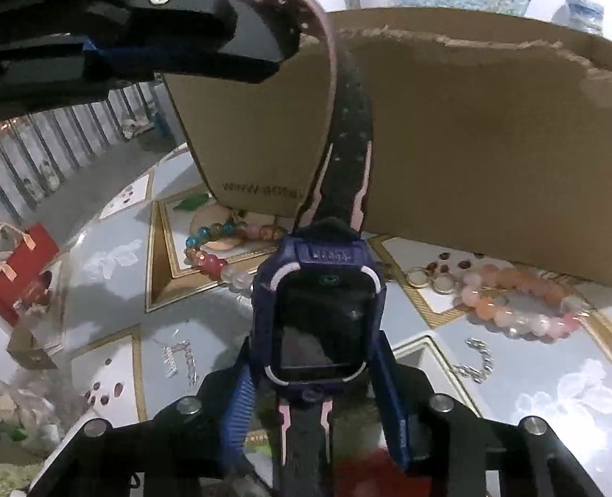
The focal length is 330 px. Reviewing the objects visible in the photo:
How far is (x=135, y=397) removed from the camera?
0.137 meters

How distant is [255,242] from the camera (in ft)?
0.660

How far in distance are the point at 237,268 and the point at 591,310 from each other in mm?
198

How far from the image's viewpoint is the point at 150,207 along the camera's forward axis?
26.5 centimetres

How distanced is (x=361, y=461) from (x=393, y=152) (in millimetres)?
131

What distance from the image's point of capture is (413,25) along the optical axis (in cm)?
25.5

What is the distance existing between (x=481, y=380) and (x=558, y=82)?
0.121 meters

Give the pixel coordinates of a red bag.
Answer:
(20,265)

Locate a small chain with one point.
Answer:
(487, 359)

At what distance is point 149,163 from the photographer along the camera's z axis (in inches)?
63.00

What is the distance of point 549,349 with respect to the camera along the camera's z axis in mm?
111

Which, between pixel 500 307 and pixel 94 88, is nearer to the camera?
pixel 94 88

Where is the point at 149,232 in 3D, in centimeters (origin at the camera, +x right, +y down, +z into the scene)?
(-12.3, -1.3, 23.7)

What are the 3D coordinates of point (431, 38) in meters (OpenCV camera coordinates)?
(0.045, -0.078, 0.095)

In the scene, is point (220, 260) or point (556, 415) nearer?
point (556, 415)

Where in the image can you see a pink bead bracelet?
(517, 294)

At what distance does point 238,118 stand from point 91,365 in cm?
16.8

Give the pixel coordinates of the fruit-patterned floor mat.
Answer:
(606, 392)

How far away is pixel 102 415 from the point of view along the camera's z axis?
0.434 feet

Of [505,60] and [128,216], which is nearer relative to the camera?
[505,60]

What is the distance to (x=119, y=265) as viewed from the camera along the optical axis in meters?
0.216
